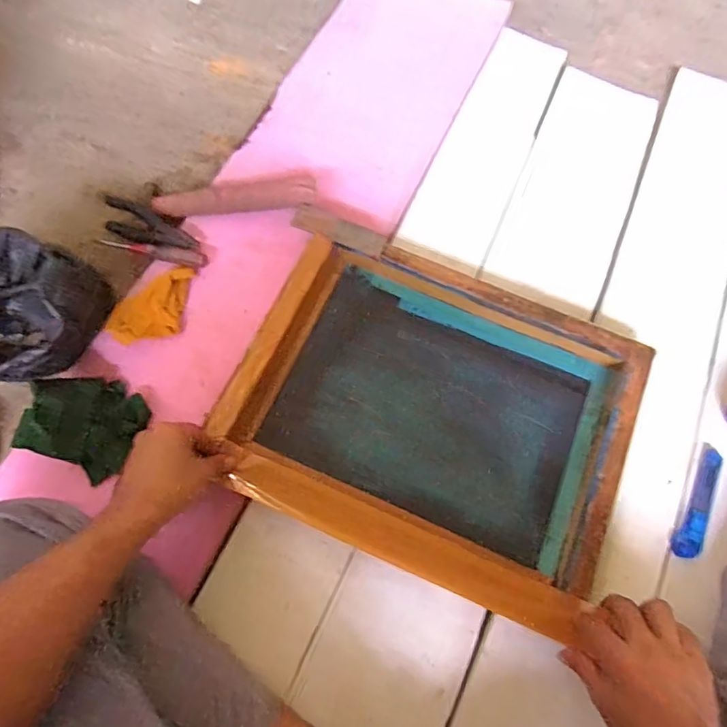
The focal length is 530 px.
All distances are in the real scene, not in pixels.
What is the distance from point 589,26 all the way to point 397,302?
0.614 metres

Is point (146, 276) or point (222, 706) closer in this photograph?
point (222, 706)

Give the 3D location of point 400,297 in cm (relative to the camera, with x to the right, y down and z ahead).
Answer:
(4.8, -8.7, 68.6)

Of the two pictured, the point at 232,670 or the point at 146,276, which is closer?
the point at 232,670

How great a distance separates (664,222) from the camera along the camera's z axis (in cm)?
74.6

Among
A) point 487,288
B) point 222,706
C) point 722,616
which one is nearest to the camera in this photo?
point 222,706

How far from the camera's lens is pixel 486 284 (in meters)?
0.686

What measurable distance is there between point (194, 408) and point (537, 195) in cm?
56.1

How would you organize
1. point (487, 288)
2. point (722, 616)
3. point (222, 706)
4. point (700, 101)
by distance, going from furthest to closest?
point (700, 101) → point (487, 288) → point (722, 616) → point (222, 706)

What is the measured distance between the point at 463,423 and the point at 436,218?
296mm

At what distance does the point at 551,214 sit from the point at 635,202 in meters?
0.123

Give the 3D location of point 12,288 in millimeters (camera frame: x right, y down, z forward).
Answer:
(-362, -78, 542)

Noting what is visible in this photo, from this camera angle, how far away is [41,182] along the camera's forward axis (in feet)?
2.534

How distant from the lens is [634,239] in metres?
0.733

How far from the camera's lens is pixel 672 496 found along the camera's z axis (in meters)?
0.608

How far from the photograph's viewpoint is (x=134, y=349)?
65.4cm

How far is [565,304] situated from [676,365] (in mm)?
156

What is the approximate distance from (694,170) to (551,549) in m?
0.593

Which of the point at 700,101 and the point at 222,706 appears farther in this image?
the point at 700,101

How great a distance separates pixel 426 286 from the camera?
2.263 ft

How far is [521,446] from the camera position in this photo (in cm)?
62.8

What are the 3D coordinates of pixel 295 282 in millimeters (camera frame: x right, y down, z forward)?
(-85, -102, 662)

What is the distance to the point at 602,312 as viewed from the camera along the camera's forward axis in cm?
69.6
